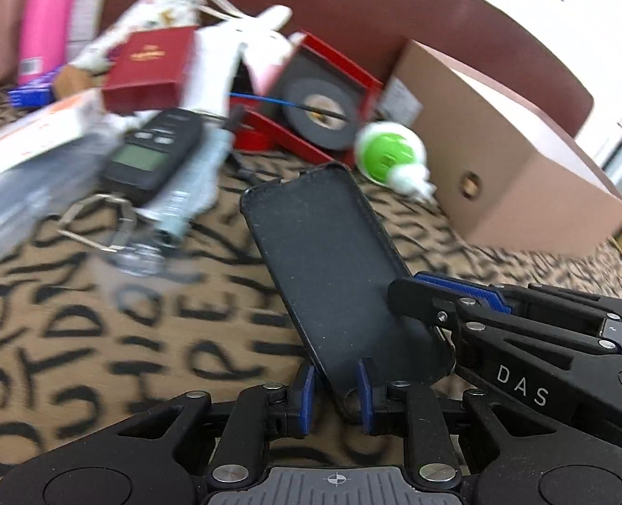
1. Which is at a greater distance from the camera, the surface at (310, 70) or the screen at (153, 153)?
surface at (310, 70)
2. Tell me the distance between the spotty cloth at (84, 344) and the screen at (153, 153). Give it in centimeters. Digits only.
12.7
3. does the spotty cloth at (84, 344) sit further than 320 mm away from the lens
no
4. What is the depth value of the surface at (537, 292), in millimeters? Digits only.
143
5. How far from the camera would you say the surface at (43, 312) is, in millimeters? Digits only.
139
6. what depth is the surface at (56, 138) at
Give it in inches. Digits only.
6.2
